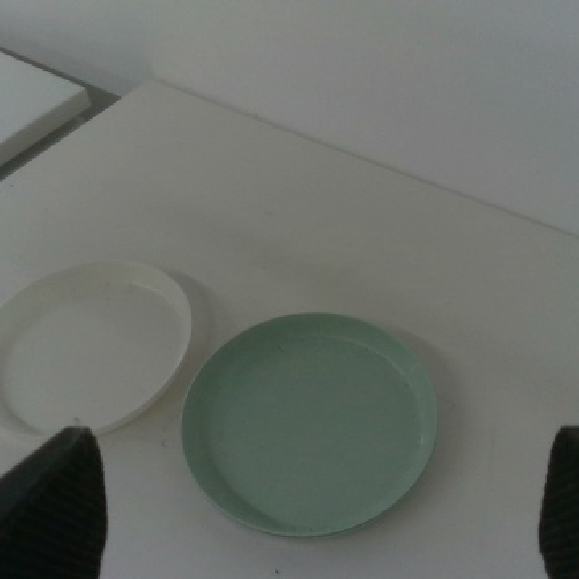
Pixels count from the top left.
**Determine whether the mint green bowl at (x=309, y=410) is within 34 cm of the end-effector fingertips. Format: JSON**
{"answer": false}

